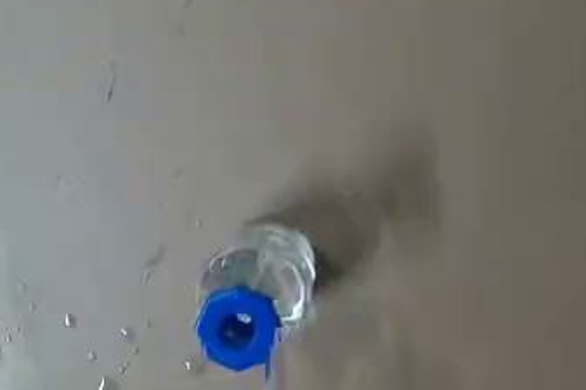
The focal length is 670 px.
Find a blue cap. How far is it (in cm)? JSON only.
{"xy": [240, 323], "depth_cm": 29.4}
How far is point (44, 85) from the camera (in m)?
0.364
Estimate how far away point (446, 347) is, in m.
0.394
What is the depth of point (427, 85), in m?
0.358
